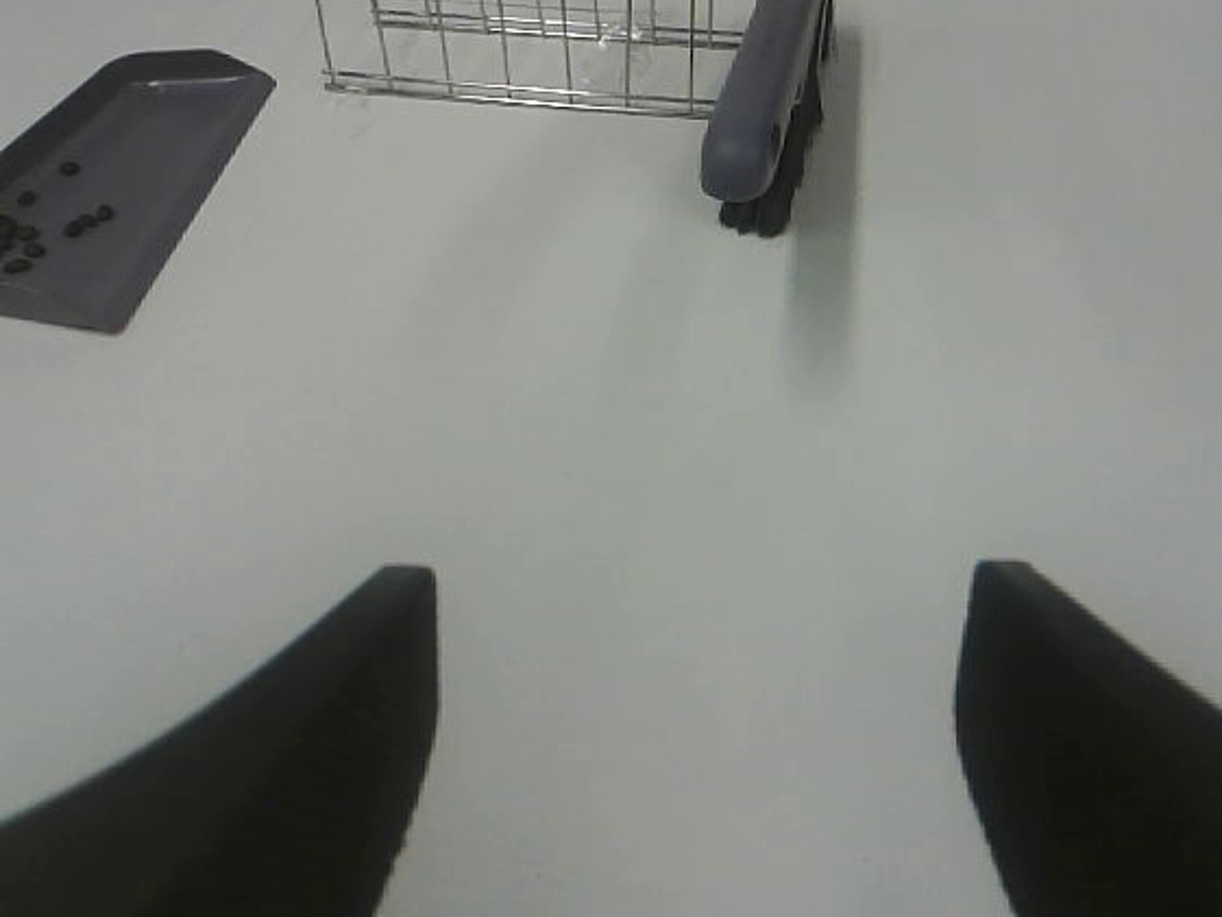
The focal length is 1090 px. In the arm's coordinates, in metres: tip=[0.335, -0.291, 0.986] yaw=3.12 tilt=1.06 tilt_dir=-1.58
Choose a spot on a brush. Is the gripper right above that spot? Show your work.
Brush: pixel (772, 49)
Spot straight below the gripper: below the image
Offset right in the image ≈ 0.037 m
Offset up in the image ≈ 0.365 m
Image right, in the arm's axes = (cos(yaw), sin(yaw)) = (cos(3.12), sin(3.12)) = (-1.000, 0.022)
Image up, in the arm's axes = (-sin(yaw), cos(yaw)) = (-0.022, -1.000)
Move = offset right × image right + offset up × image up = 0.037 × (-1.000, 0.022) + 0.365 × (-0.022, -1.000) = (-0.045, -0.364) m
New position = tip + move = (0.335, -0.291) + (-0.045, -0.364) = (0.290, -0.655) m
Distance to move = √((-0.045)² + (-0.364)²) = 0.367 m
Lined up (within 0.02 m)? 0.367 ≥ 0.02, so no
